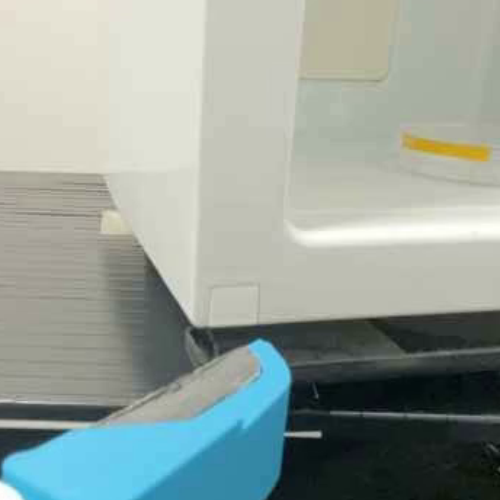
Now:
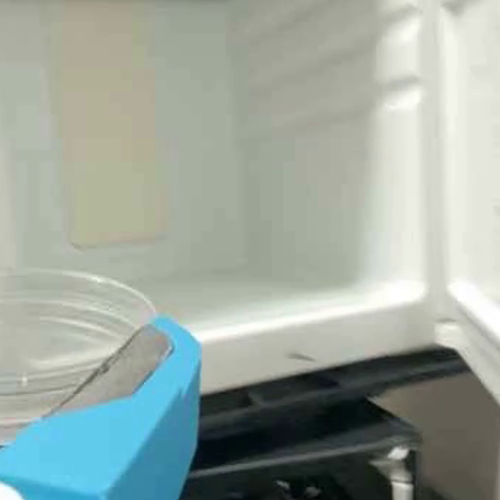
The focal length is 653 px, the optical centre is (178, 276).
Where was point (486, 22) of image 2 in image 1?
out of view
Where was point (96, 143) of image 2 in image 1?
out of view
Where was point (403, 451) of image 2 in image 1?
out of view
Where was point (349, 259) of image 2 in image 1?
out of view
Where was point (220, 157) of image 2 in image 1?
out of view
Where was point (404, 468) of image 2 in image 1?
out of view
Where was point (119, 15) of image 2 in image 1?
out of view
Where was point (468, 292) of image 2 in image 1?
out of view
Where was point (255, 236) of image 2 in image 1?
out of view
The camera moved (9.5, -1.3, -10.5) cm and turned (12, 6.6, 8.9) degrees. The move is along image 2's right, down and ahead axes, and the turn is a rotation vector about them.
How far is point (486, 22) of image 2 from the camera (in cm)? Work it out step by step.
In image 1: out of view, so can't triangulate
Depth by eye ≈ 34.2 cm
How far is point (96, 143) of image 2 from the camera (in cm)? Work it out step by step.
In image 1: out of view, so can't triangulate
Depth by eye ≈ 61.1 cm
